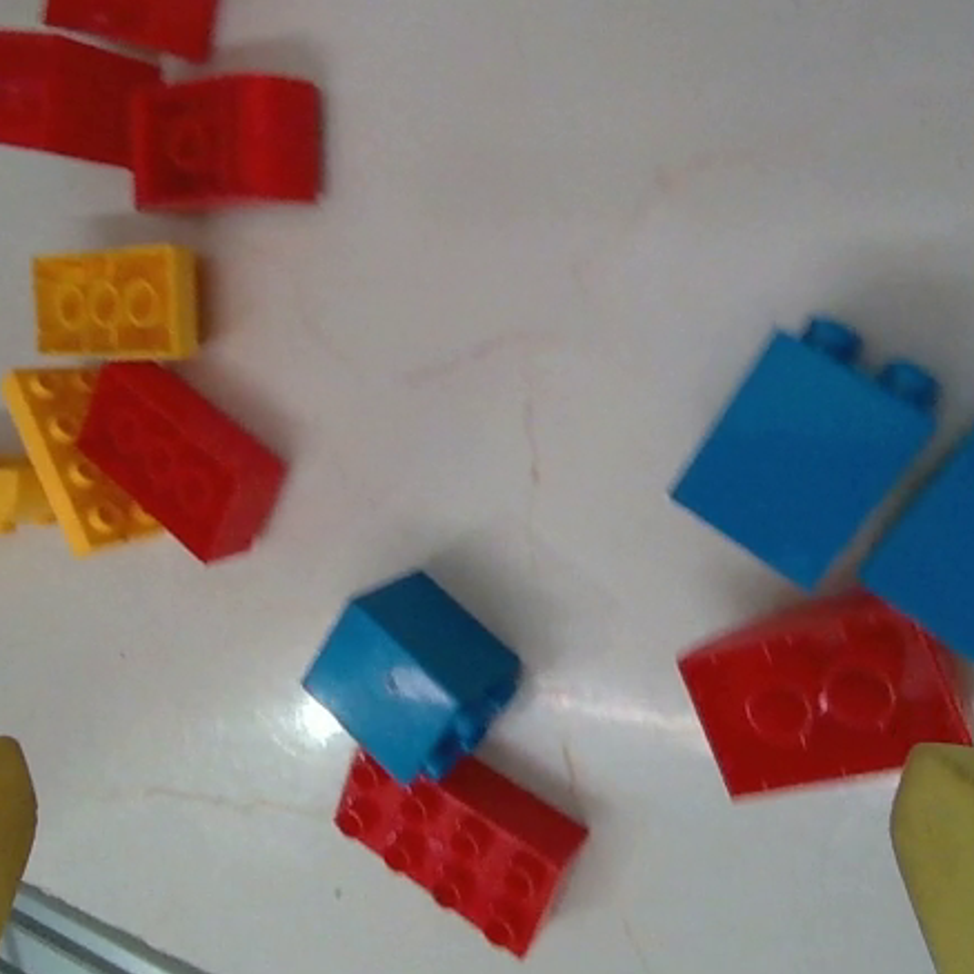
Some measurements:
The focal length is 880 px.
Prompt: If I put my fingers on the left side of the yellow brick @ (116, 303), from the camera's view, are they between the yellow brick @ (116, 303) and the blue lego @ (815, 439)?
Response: no

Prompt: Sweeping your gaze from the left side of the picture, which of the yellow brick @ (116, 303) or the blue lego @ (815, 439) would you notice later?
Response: the blue lego

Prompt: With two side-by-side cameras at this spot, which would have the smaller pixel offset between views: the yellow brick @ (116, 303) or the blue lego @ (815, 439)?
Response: the yellow brick

